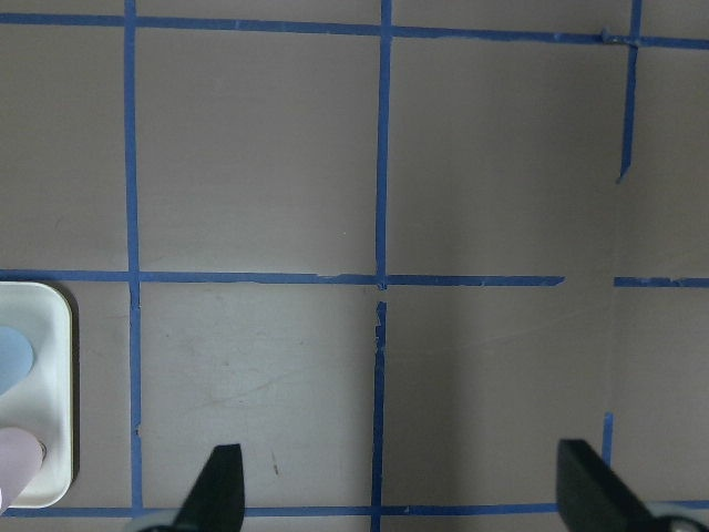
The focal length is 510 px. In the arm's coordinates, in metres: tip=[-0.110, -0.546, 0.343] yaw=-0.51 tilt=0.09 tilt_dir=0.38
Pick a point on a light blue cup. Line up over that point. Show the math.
Light blue cup: at (16, 349)
Where the gripper would land: (352, 311)
Offset right in the picture ~ -0.310 m
Offset up in the picture ~ -0.023 m
Picture right, in the arm's axes = (cos(yaw), sin(yaw)) = (cos(-0.51), sin(-0.51)) = (0.873, -0.488)
Picture up, in the arm's axes = (-sin(yaw), cos(yaw)) = (0.488, 0.873)
Move = offset right * picture right + offset up * picture up = -0.310 * (0.873, -0.488) + (-0.023) * (0.488, 0.873) = (-0.282, 0.131) m
New position = tip + move = (-0.110, -0.546) + (-0.282, 0.131) = (-0.392, -0.415) m
Distance to move = sqrt((-0.282)**2 + 0.131**2) = 0.311 m
Already lined up (within 0.02 m)? 0.311 >= 0.02, so no
